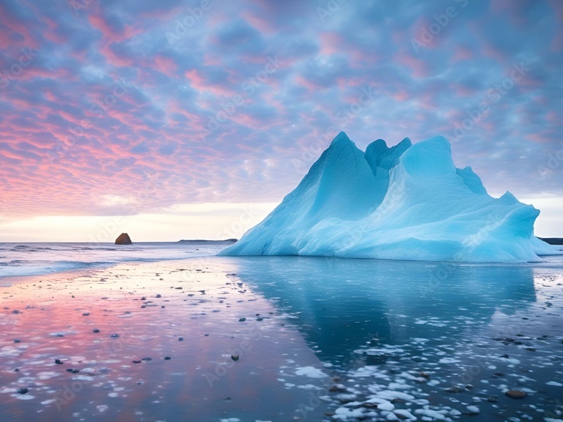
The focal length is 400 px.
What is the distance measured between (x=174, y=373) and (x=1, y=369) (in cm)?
199

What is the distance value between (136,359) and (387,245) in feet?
82.8

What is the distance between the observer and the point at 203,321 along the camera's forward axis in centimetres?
724

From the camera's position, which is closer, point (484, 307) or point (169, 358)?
point (169, 358)

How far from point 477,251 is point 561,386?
22.9m

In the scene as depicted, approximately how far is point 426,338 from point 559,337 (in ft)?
6.42

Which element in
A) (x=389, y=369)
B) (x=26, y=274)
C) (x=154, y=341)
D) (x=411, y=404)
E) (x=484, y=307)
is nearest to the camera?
(x=411, y=404)

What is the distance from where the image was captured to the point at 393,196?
109 feet

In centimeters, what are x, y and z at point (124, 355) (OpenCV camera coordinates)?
(-200, 185, 506)

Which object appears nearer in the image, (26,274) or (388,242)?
(26,274)

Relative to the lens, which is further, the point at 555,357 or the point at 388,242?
the point at 388,242

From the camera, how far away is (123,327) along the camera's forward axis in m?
6.77

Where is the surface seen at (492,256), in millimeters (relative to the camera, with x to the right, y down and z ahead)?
(13293, 2850, 24840)

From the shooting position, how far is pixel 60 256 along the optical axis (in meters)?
36.7

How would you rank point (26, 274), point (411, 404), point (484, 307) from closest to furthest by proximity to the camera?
point (411, 404)
point (484, 307)
point (26, 274)

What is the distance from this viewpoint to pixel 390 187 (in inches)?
1375

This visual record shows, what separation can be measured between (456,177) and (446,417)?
3325 centimetres

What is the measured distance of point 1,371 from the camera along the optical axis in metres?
4.43

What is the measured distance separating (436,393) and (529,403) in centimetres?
76

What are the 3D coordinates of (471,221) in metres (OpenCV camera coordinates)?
(12.83, 0.70, 26.59)

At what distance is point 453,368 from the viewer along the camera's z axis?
176 inches

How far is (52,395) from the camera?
376cm

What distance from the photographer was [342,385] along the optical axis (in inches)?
157
